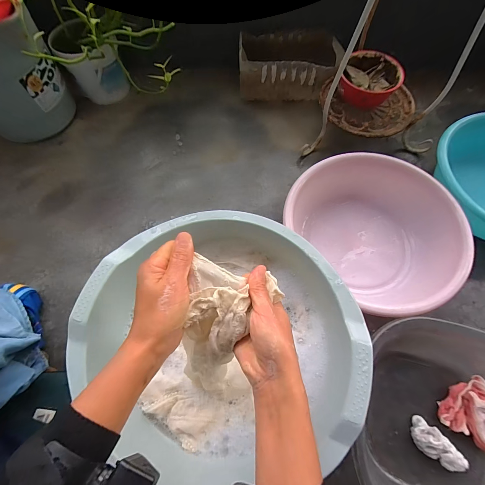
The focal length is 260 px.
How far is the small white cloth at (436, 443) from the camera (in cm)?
41.8
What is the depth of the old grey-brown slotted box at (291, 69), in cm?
72.6
